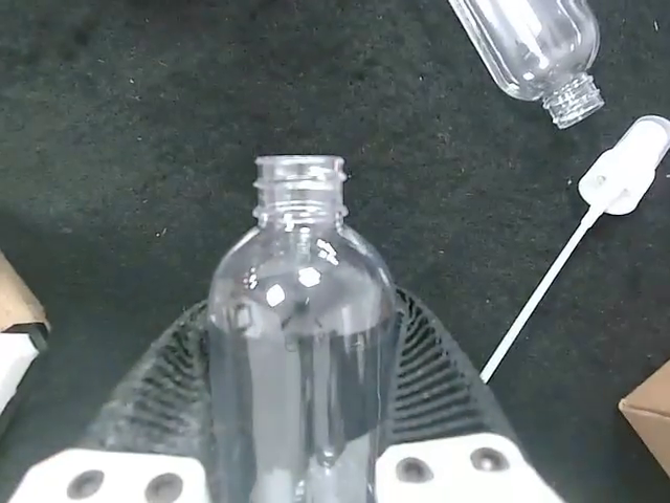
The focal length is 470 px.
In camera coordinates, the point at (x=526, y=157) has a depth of 20.9 cm.
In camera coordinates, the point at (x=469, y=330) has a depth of 19.5 cm.
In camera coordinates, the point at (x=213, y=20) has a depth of 21.2 cm.
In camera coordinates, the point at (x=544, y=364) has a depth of 19.4 cm.
